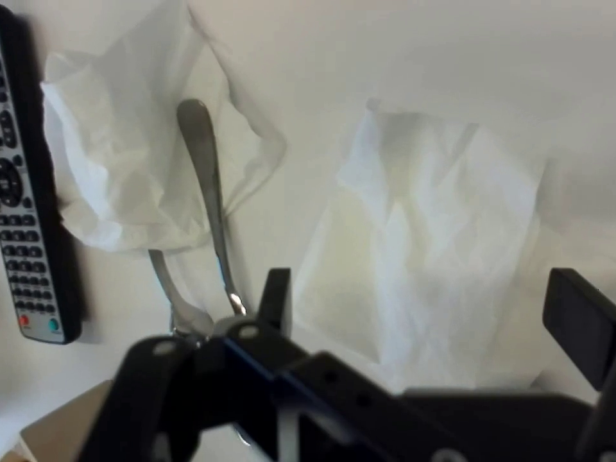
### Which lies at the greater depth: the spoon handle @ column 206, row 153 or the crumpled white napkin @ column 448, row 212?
That would be the spoon handle.

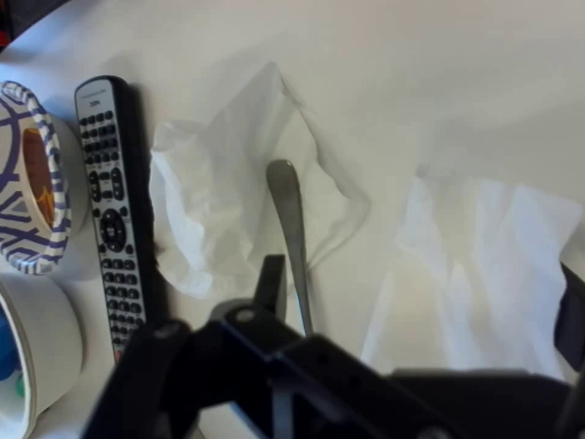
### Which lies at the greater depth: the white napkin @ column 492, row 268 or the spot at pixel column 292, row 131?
That would be the spot at pixel column 292, row 131.

